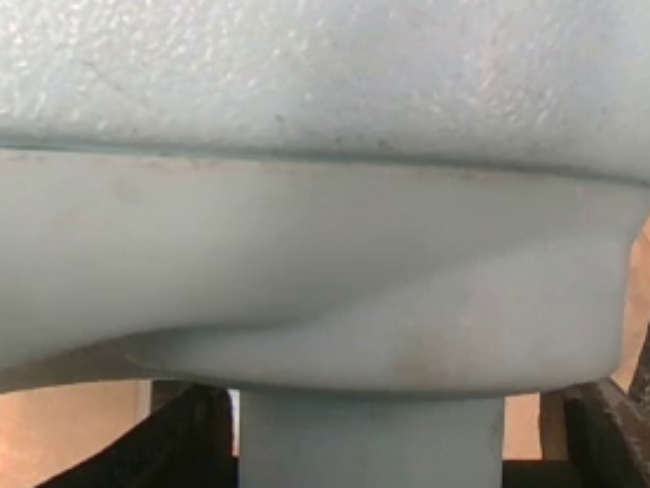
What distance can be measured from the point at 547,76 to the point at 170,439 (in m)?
0.061

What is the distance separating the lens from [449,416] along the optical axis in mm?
87

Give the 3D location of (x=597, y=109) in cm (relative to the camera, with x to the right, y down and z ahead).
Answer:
(2.2, -1.1, 8.0)

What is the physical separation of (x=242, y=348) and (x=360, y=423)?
0.013 m

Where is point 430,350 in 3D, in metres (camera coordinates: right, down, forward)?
(0.009, 0.009, 0.081)

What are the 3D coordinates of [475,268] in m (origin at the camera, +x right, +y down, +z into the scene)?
(0.012, 0.002, 0.080)

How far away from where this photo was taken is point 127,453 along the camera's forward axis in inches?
4.33

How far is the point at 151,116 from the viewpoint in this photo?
0.241 feet

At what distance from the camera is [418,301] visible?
0.080 metres

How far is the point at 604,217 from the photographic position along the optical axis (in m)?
0.084

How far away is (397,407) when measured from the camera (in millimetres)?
86

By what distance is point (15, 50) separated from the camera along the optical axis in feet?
0.237

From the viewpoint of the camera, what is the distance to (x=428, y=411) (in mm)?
87

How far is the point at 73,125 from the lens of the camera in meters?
0.073
